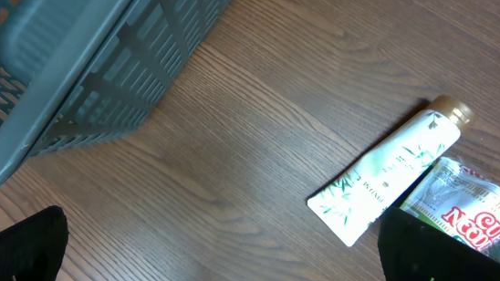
Prompt: Give me a length estimate for the tube at pixel (351, 202). Answer in cm.
Response: I'd guess 21.0 cm.

Prompt: Do you think the tube at pixel (351, 202) or the grey basket at pixel (119, 5) is closer to the camera?
Response: Going with the grey basket.

